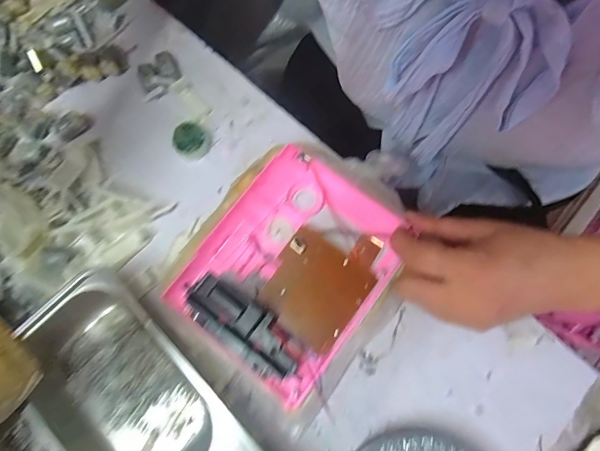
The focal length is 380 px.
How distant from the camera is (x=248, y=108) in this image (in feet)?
1.235

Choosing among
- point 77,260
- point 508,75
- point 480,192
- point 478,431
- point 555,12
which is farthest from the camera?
point 480,192

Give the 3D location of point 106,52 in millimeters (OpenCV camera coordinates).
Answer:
(-194, -173, 381)

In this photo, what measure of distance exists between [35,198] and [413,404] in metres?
0.369

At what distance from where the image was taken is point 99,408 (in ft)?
1.012

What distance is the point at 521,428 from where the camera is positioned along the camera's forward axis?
0.299 m

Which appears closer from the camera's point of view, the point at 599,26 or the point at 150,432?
the point at 599,26

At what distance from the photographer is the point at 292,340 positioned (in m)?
0.284

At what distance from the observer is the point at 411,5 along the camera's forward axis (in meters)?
0.229

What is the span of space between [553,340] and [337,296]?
188 mm

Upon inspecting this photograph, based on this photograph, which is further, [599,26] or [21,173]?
[21,173]

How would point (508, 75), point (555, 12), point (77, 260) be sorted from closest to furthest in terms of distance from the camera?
1. point (555, 12)
2. point (508, 75)
3. point (77, 260)

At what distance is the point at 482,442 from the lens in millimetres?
292

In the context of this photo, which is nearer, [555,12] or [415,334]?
[555,12]

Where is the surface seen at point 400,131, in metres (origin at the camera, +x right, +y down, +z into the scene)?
(0.084, -0.078, 0.316)

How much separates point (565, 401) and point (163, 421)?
1.059 ft

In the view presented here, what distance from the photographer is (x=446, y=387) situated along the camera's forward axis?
307 millimetres

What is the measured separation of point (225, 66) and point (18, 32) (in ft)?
0.694

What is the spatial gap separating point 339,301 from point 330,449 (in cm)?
11.8

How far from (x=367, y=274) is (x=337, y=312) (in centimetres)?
3.8

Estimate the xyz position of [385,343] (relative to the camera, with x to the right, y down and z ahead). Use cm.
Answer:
(7.2, 9.9, 31.9)

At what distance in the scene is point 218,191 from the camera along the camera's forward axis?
35.8 cm

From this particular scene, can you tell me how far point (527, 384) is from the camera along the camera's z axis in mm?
308
